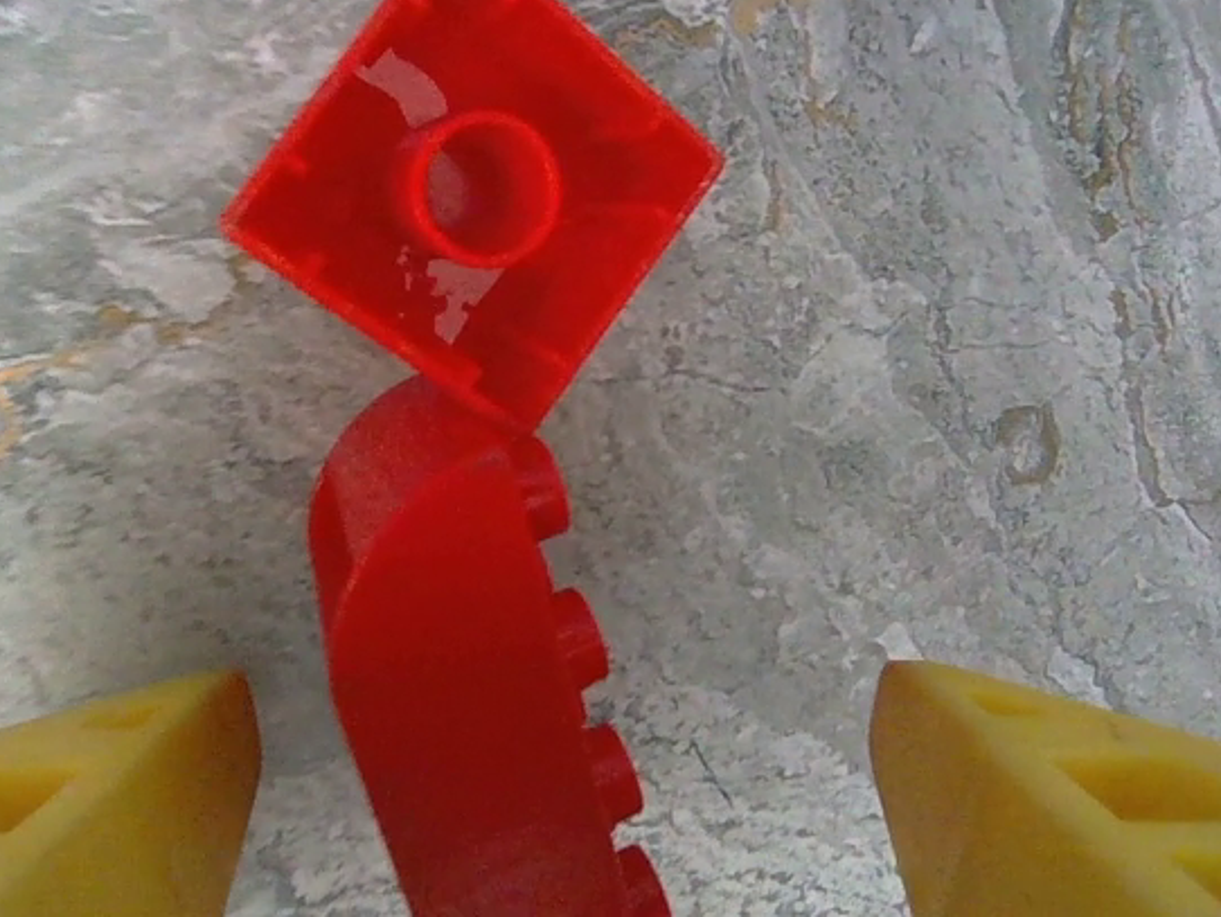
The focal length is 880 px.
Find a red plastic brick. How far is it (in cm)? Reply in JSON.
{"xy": [480, 183], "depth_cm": 8.5}
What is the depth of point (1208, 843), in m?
0.06
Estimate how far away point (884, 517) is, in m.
0.12
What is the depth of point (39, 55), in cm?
8.1
